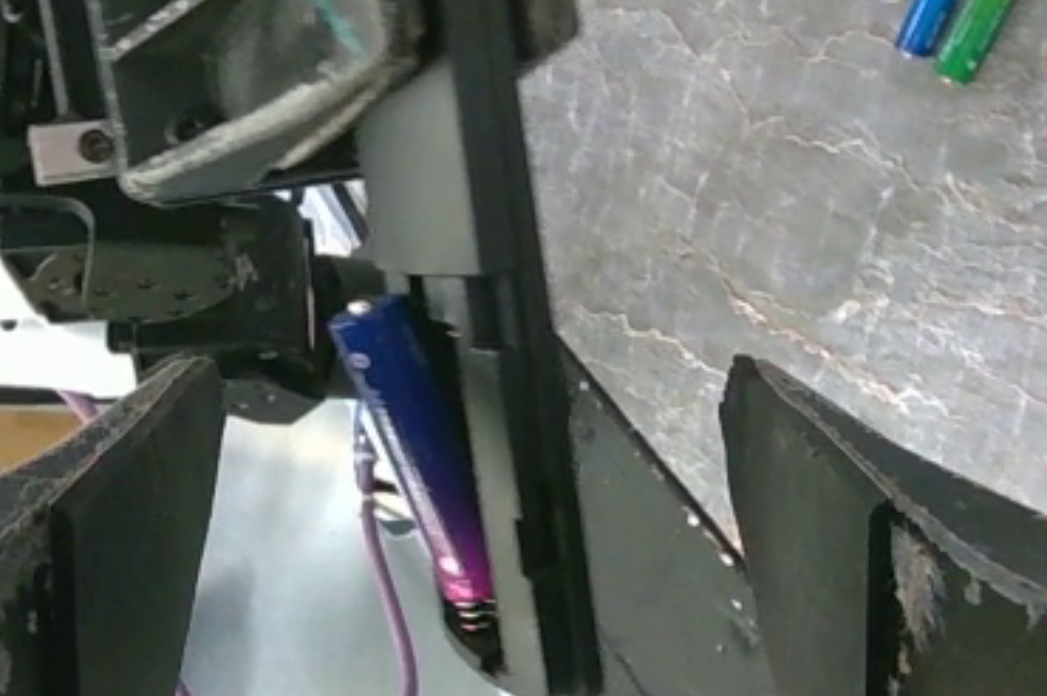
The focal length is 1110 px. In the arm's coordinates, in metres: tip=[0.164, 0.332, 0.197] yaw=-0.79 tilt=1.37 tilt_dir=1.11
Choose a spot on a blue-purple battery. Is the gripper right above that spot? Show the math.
Blue-purple battery: pixel (420, 451)
Where the gripper would land: (468, 383)
Error right in the image: about -0.001 m
Error up in the image: about -0.008 m
Image right, in the arm's axes = (cos(yaw), sin(yaw)) = (cos(-0.79), sin(-0.79)) = (0.704, -0.710)
Image up, in the arm's axes = (-sin(yaw), cos(yaw)) = (0.710, 0.704)
Move = error right * image right + error up * image up = -0.001 * (0.704, -0.710) + (-0.008) * (0.710, 0.704) = (-0.006, -0.005) m
New position = tip + move = (0.164, 0.332) + (-0.006, -0.005) = (0.158, 0.327) m
Distance to move = sqrt((-0.006)^2 + (-0.005)^2) = 0.008 m
Lined up (within 0.02 m)? 0.008 < 0.02, so yes
